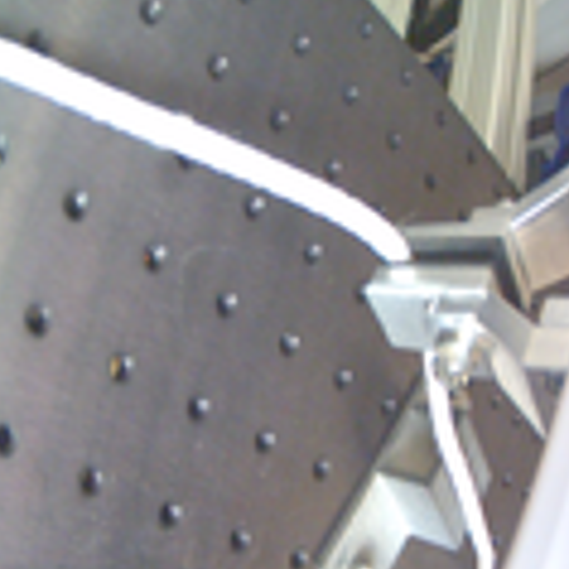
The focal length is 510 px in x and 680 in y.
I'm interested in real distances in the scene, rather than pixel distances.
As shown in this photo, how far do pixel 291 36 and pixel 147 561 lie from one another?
0.451 feet

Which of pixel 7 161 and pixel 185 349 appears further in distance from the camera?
pixel 185 349

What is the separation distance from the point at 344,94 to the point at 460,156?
7.0cm

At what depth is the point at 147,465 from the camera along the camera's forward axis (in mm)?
138

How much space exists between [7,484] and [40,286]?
4.0 cm

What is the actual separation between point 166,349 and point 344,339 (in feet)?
0.219

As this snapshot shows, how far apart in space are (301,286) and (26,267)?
0.287 feet

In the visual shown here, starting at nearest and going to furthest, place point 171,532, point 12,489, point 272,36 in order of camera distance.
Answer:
point 12,489 < point 171,532 < point 272,36

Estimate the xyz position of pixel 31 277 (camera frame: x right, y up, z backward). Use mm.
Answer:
(-65, 1, -122)

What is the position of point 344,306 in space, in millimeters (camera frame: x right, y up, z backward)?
(21, -6, -181)

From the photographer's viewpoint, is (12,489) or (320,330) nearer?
(12,489)

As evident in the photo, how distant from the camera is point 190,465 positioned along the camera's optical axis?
146 millimetres

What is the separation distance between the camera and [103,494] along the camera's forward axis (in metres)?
0.130

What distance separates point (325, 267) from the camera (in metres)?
0.177

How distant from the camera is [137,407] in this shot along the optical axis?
13.7 centimetres

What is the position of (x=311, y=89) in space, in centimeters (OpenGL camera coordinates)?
(0.9, 5.2, -17.7)

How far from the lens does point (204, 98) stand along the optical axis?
15.3cm

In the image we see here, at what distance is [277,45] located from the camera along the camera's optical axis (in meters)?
0.170

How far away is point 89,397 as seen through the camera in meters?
0.130

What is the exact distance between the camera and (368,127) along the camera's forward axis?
19.3cm

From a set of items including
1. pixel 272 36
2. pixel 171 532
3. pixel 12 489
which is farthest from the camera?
pixel 272 36

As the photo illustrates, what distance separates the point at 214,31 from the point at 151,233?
54 millimetres

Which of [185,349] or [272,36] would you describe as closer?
[185,349]
